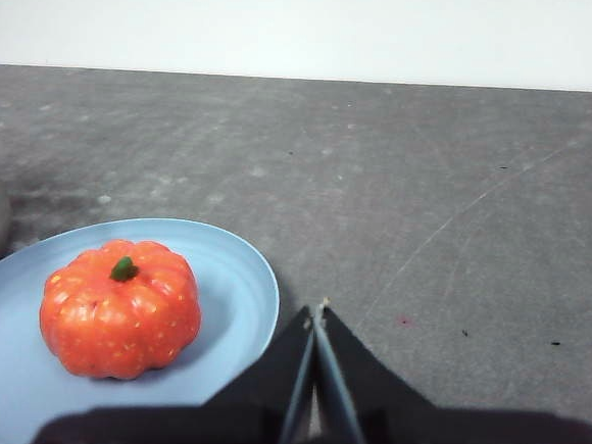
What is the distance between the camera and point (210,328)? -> Looks like 0.291 meters.
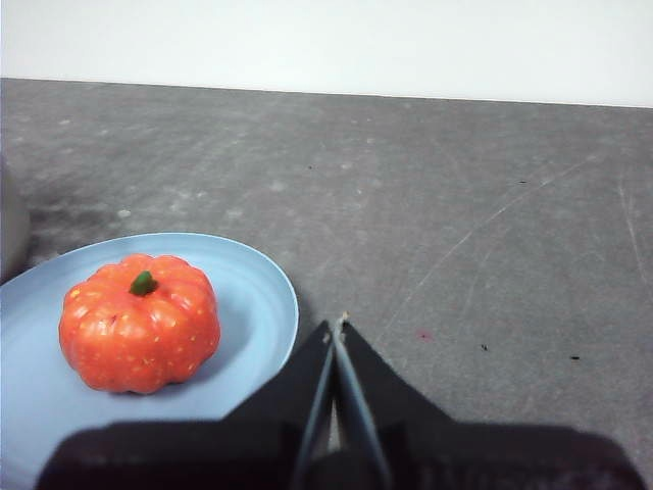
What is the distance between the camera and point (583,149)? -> Looks like 0.544 meters.
